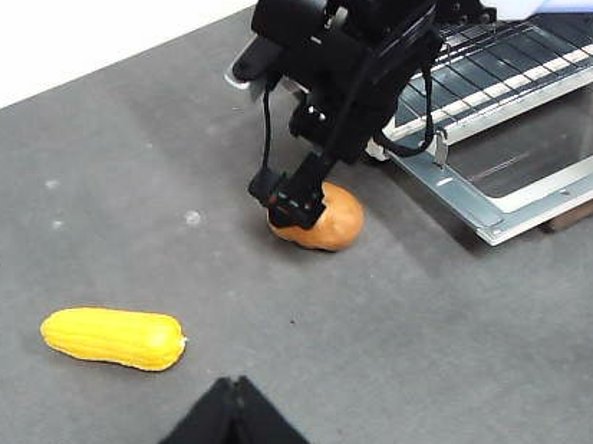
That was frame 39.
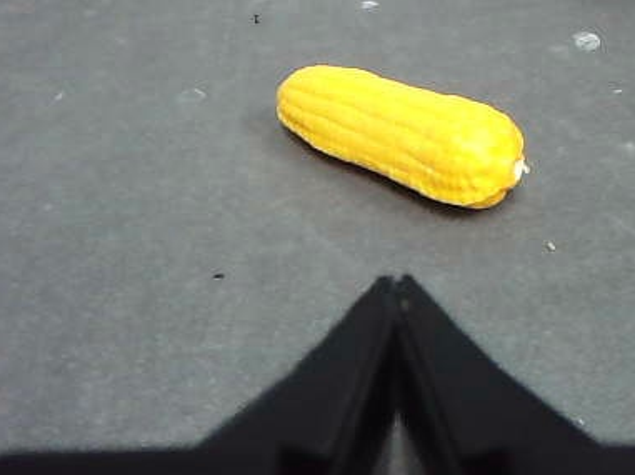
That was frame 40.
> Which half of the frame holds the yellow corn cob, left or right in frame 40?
Right.
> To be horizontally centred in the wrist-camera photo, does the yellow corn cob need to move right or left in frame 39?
Right.
